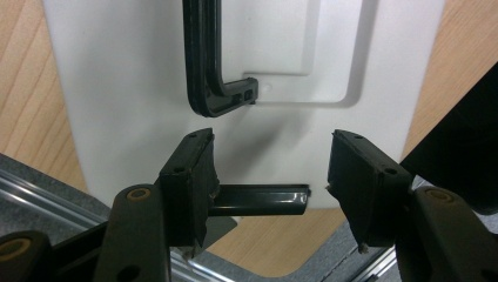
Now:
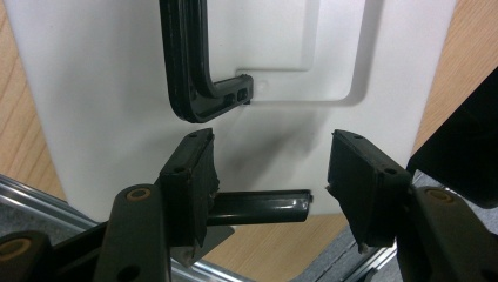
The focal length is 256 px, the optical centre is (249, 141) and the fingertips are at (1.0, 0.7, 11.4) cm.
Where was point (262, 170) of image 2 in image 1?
[264, 165]
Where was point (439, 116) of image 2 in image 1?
[431, 120]
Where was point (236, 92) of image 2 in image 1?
[243, 92]
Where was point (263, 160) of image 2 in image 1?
[265, 155]
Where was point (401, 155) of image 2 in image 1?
[393, 154]
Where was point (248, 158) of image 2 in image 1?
[251, 153]
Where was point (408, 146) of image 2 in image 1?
[399, 145]
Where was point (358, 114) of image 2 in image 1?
[354, 115]
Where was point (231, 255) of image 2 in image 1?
[234, 247]
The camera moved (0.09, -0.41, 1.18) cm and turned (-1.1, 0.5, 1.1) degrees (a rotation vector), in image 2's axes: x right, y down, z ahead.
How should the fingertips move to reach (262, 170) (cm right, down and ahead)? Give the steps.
Match in image 1: (264, 165)
Lens distortion: small
With the camera's turn undone = (264, 165) rotated by (1.1, -0.5, -1.1) degrees = (262, 160)
Shift in y = 160 − 170 = -10 px
Pixels from centre = 160 − 141 = 19 px
Depth = (focal length × move down − pixels from centre × move ahead) / shift = (256 × (-0.41) − 19 × 1.18) / (-10) = (-104.96 − 22.42) / (-10) = -127.38 / (-10) = 12.7 cm
Right of the camera = (x − centre x) × depth / focal length = (262 − 249) × 12.7 / 256 = 0.6 cm
Down from the camera = (y − centre y) × depth / focal length = (170 − 141) × 12.7 / 256 = 1.4 cm
From the fingertips = (right, down, depth) − fingertips = (0.6, 1.4, 12.7) − (1.0, 0.7, 11.4) = (-0.4, 0.7, 1.3) cm
Would closing now pinch that exact spot? maybe
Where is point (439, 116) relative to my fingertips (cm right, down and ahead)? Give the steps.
Match in image 1: (431, 120)
Lens distortion: small, but the point shifts too little to triangulate reliably
Depth by eye ≈ 15.2 cm
Right of the camera ≈ 11.5 cm
Down from the camera ≈ -1.5 cm
From the fingertips = (right, down, depth) − fingertips = (11.5, -1.5, 15.2) − (1.0, 0.7, 11.4) = (10.5, -2.2, 3.8) cm
Would closing now pinch that exact spot? no
